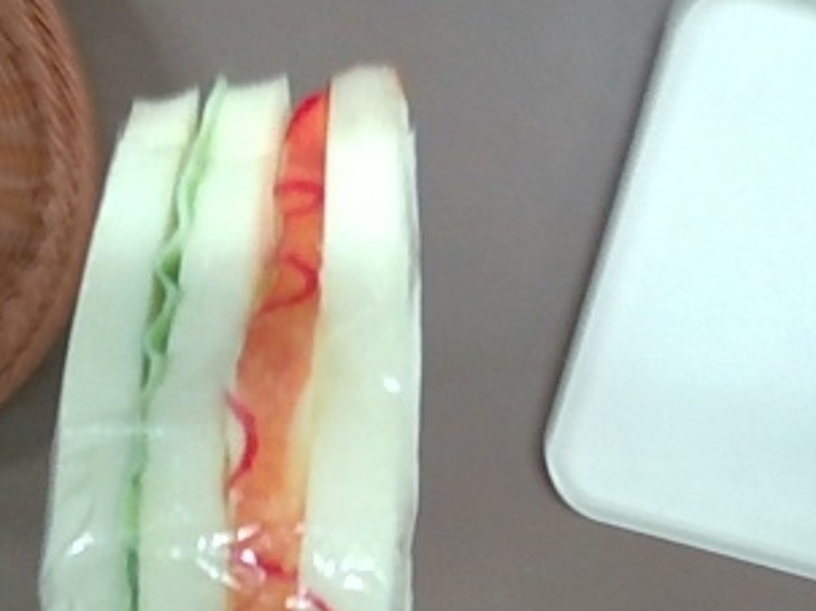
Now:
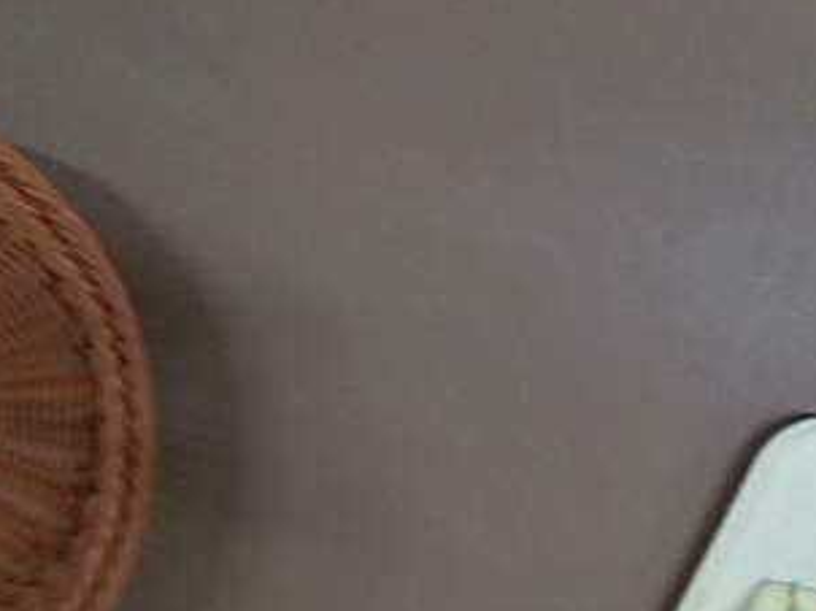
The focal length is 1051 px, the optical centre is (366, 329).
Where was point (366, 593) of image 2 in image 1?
hidden
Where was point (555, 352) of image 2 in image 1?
out of view
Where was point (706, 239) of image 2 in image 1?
out of view
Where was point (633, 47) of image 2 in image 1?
out of view
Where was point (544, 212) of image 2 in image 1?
out of view
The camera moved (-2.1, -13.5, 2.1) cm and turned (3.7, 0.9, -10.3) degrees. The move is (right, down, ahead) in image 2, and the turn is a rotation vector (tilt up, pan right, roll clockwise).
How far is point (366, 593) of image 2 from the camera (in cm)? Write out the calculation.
In image 1: hidden, so can't triangulate
Depth ≈ 49.3 cm
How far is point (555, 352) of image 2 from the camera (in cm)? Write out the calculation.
In image 1: out of view, so can't triangulate
Depth ≈ 47.7 cm
